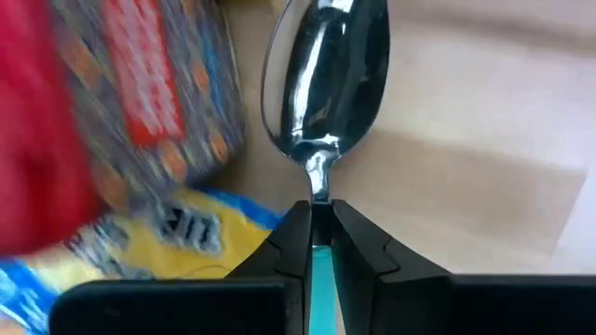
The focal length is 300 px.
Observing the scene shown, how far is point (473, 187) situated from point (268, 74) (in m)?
0.081

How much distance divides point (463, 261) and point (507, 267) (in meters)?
0.015

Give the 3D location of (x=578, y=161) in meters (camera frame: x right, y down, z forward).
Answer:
(0.093, -0.002, 0.099)

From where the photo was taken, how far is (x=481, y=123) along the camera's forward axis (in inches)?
4.03

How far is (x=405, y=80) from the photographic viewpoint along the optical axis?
0.104m

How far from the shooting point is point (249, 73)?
115 millimetres

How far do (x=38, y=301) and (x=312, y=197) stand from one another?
0.099 metres

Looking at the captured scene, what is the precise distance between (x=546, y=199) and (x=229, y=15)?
130 mm

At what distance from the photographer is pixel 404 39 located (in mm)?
102

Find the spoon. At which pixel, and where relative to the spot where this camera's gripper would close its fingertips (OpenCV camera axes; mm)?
[328,84], offset (0, -45, -12)

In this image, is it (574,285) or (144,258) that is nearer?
(574,285)

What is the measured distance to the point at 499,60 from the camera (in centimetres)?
9.8

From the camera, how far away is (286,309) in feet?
0.129

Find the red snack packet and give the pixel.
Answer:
[64,102]

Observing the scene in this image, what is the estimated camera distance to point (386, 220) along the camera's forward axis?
116 mm

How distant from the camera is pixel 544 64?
0.095m

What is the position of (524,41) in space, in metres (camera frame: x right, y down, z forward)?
(0.072, -0.040, 0.095)

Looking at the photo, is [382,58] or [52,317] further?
[382,58]

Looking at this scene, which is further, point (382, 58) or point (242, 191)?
point (242, 191)
